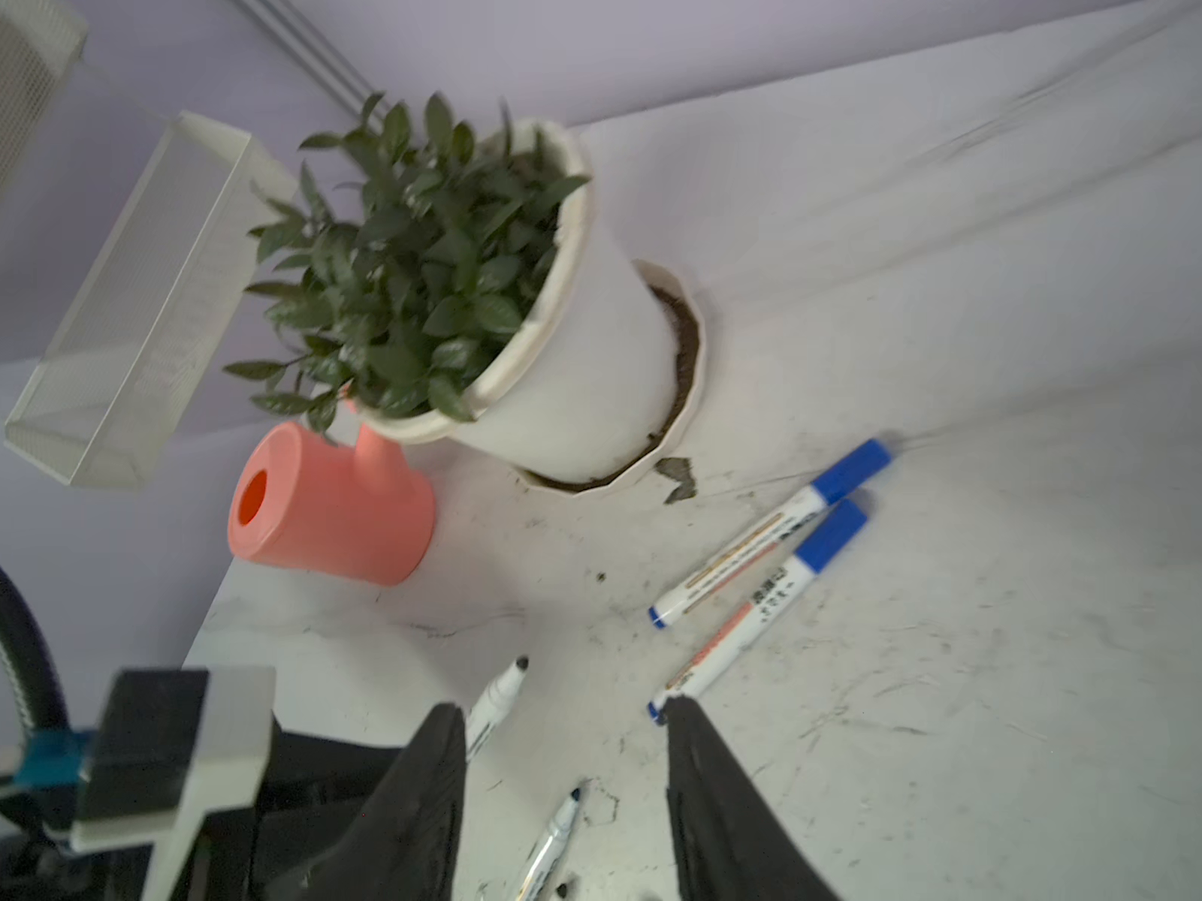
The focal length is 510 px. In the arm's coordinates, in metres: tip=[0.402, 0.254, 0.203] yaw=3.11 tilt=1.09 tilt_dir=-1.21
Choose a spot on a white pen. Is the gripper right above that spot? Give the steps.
White pen: at (869, 458)
Spot straight below the gripper: (795, 726)
Error right in the picture ≈ 0.059 m
Error up in the picture ≈ 0.102 m
Picture right, in the arm's axes = (cos(yaw), sin(yaw)) = (cos(3.11), sin(3.11)) = (-1.000, 0.032)
Picture up, in the arm's axes = (-sin(yaw), cos(yaw)) = (-0.032, -1.000)
Move = error right × picture right + error up × picture up = 0.059 × (-1.000, 0.032) + 0.102 × (-0.032, -1.000) = (-0.062, -0.100) m
Target = tip + move = (0.402, 0.254) + (-0.062, -0.100) = (0.340, 0.154) m
Distance to move = √((-0.062)² + (-0.100)²) = 0.118 m
Lined up (within 0.02 m)? 0.118 ≥ 0.02, so no
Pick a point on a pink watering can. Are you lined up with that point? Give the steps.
Pink watering can: at (333, 508)
Spot straight below the gripper: (795, 726)
Error right in the picture ≈ -0.254 m
Error up in the picture ≈ 0.127 m
Picture right, in the arm's axes = (cos(yaw), sin(yaw)) = (cos(3.11), sin(3.11)) = (-1.000, 0.032)
Picture up, in the arm's axes = (-sin(yaw), cos(yaw)) = (-0.032, -1.000)
Move = error right × picture right + error up × picture up = -0.254 × (-1.000, 0.032) + 0.127 × (-0.032, -1.000) = (0.250, -0.135) m
Target = tip + move = (0.402, 0.254) + (0.250, -0.135) = (0.652, 0.119) m
Distance to move = √(0.250² + (-0.135)²) = 0.284 m
Lined up (within 0.02 m)? 0.284 ≥ 0.02, so no
